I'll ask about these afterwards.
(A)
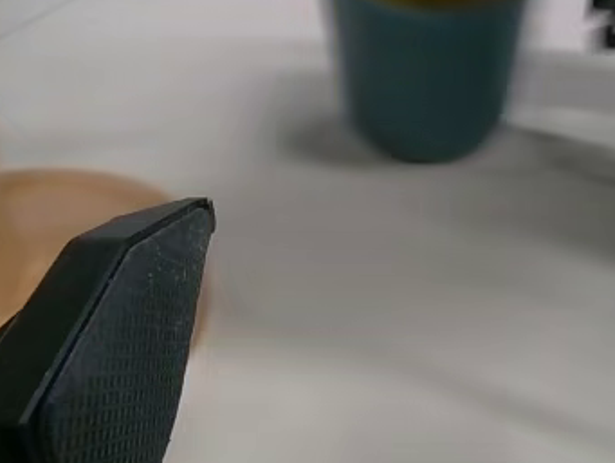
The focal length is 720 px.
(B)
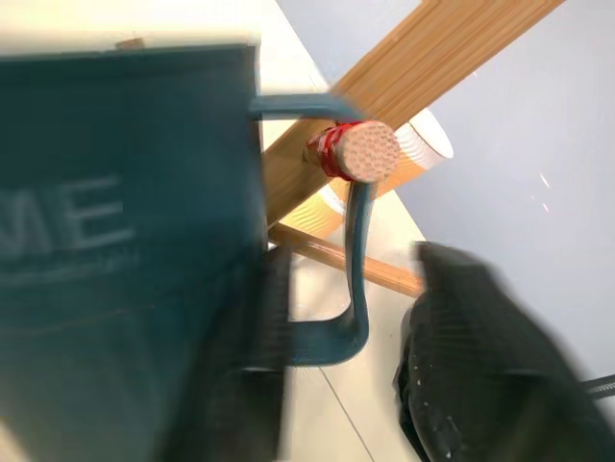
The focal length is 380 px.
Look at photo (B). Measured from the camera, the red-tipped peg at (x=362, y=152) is 78 mm away.
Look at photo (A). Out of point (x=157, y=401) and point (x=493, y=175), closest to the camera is point (x=157, y=401).
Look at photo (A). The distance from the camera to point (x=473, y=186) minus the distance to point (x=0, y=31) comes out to -136 mm.
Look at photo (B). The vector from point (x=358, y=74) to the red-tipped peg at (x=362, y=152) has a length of 55 mm.
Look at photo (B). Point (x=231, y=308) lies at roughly 72 mm from the camera.
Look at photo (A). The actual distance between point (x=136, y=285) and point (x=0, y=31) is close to 394 mm.
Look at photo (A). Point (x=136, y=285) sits 78 mm from the camera.
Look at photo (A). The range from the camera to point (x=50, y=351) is 66 mm.
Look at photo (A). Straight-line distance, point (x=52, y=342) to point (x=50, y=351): 1 mm.
